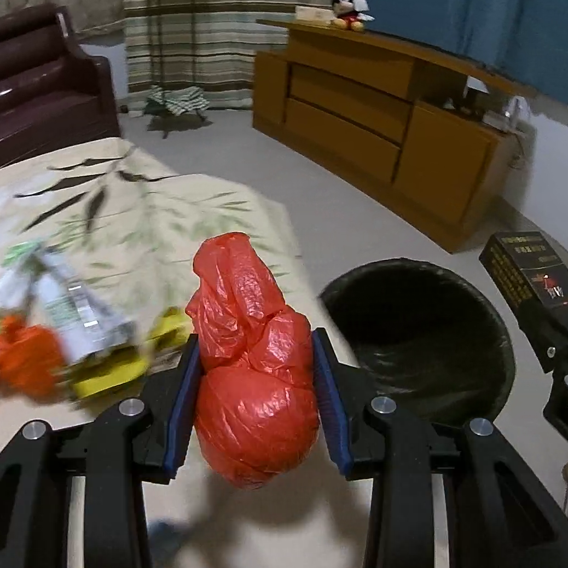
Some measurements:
**the red plastic bag at pixel (255,423) how wide
In inches, please.**
1.4 inches

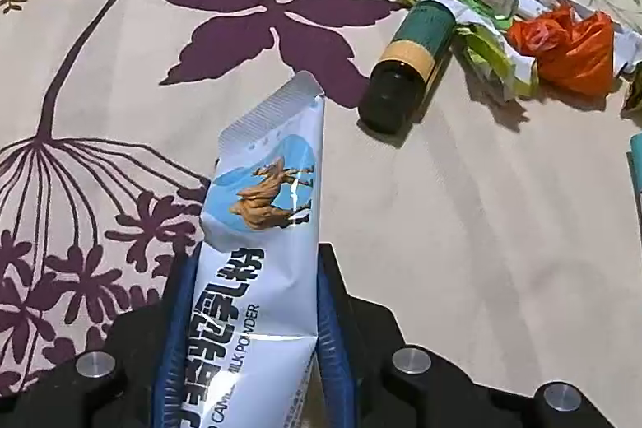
**the dark green bottle how wide
In inches, please.**
0.8 inches

